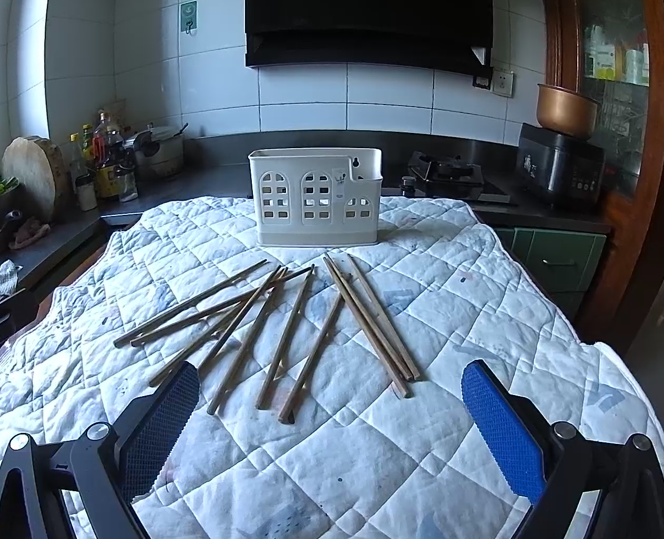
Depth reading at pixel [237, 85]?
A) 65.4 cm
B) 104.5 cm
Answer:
B)
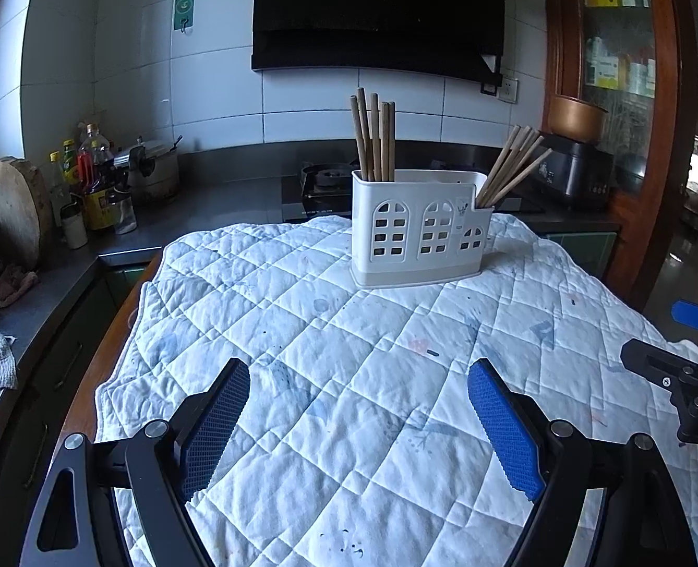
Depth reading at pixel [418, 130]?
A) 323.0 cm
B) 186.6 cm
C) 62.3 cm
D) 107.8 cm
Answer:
D)
